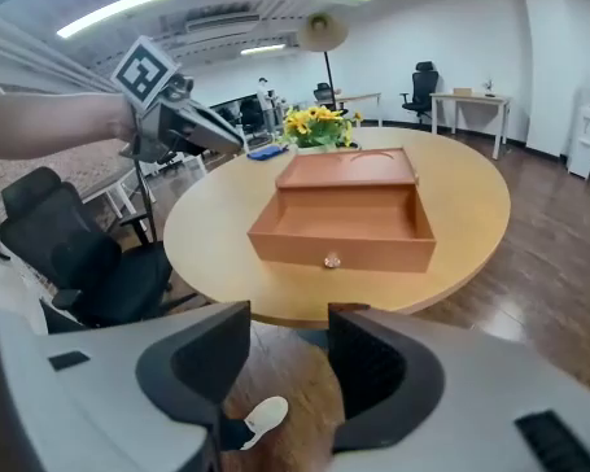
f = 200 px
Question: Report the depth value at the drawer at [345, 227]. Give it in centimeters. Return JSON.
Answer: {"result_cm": 30.2}

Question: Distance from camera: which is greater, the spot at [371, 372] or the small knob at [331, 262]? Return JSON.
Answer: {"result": "small knob at [331, 262]"}

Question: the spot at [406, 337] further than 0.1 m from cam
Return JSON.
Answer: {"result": false}

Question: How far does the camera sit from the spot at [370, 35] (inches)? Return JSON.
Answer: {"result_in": 96.0}

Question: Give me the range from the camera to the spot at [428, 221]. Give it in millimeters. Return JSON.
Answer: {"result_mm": 210}

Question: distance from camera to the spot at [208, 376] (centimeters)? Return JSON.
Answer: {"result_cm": 7.5}

